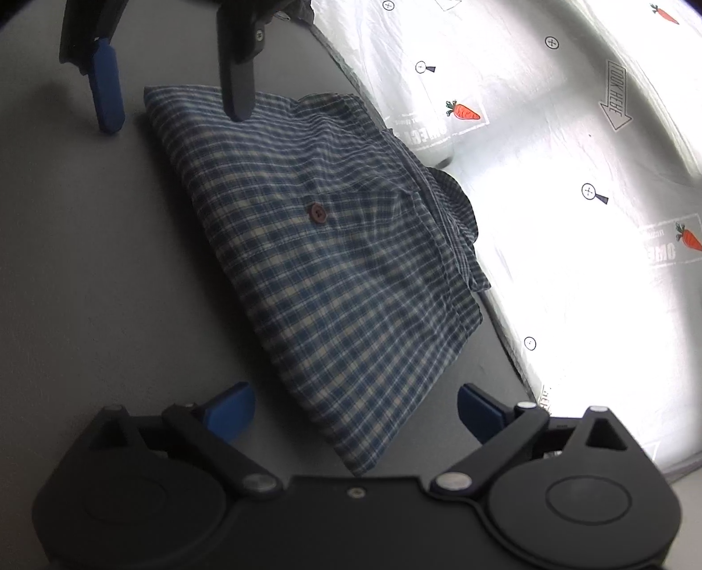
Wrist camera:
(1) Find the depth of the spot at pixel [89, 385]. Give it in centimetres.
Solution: 10.4
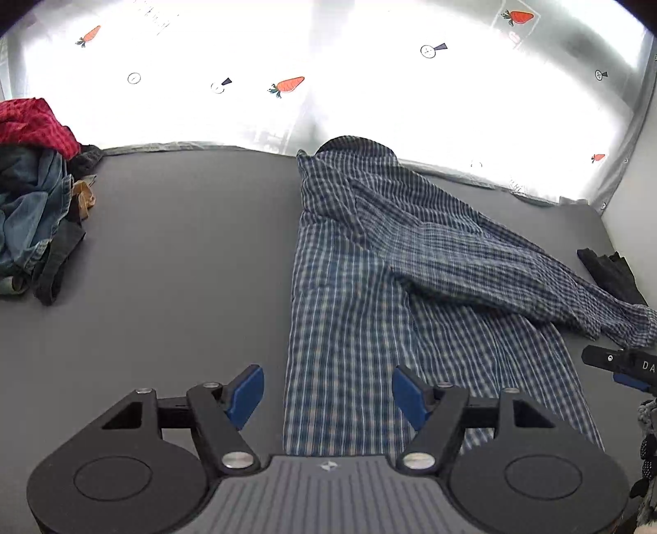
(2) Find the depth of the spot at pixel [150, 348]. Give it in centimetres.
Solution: 26.8
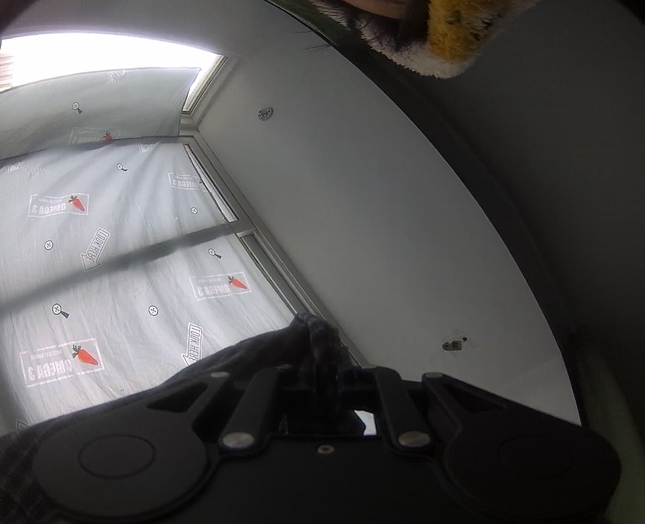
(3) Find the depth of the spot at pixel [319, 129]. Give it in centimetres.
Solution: 96.3
